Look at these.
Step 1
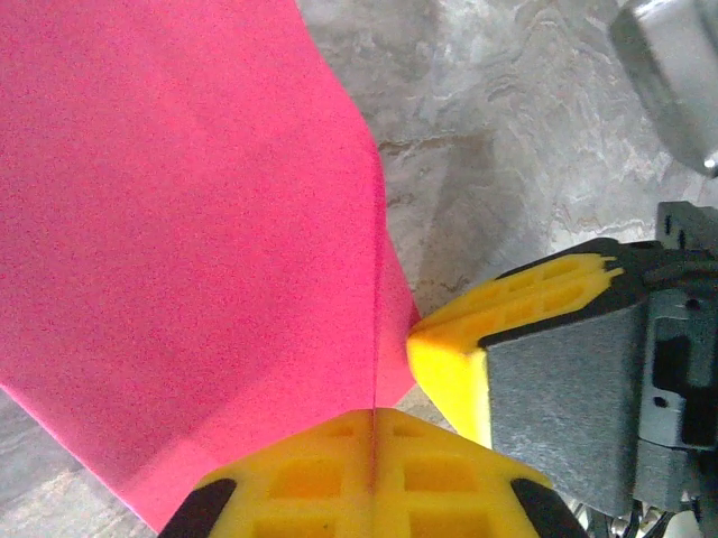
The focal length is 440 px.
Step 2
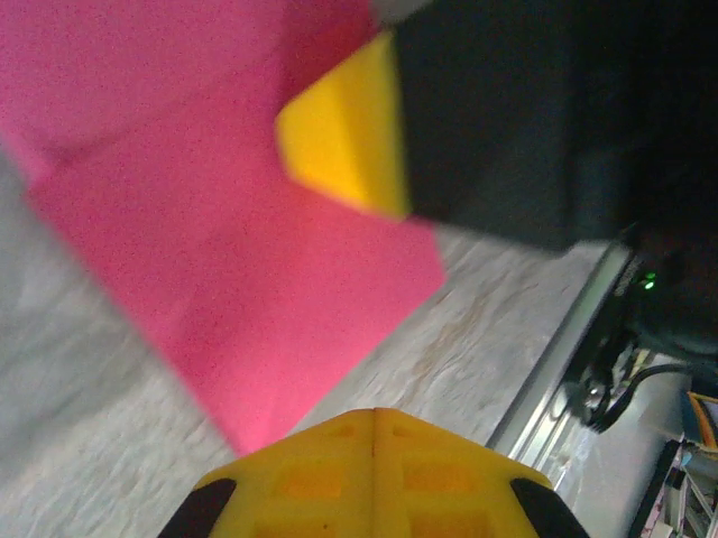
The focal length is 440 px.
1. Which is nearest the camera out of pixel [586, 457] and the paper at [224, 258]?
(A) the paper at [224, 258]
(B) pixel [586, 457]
(A) the paper at [224, 258]
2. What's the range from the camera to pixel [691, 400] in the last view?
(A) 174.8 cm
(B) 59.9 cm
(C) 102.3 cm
(B) 59.9 cm
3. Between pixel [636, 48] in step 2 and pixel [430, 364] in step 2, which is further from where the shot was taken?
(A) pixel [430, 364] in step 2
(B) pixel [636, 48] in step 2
(A) pixel [430, 364] in step 2
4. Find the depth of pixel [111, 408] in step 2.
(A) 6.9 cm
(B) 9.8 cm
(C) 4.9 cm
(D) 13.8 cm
(B) 9.8 cm
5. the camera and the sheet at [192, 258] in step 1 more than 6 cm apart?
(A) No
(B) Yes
(B) Yes
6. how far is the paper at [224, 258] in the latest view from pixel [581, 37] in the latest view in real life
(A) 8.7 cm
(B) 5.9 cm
(A) 8.7 cm
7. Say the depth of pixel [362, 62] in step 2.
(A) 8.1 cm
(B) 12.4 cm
(A) 8.1 cm
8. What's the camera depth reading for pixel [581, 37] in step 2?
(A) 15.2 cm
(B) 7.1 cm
(B) 7.1 cm
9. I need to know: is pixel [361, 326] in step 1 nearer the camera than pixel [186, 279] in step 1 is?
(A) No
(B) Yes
(A) No
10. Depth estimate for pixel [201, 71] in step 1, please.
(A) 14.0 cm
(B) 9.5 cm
(B) 9.5 cm
